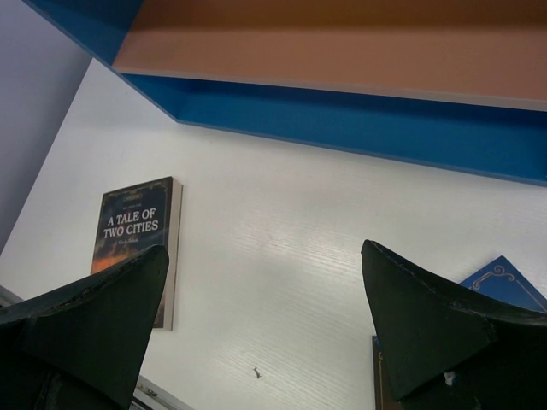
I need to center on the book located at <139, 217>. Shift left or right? left
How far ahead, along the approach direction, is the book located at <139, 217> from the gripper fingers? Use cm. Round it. 22 centimeters
